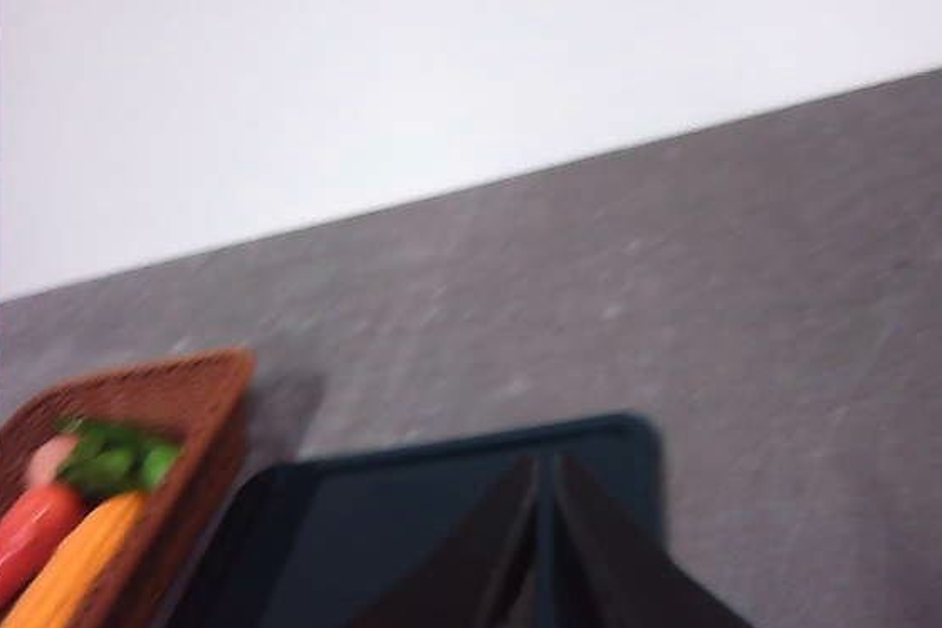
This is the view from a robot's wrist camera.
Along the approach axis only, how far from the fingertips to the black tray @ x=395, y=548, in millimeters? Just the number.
229
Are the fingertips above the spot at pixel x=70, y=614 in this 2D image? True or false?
true
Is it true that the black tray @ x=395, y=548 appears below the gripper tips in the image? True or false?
true
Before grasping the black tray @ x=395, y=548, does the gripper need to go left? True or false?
true
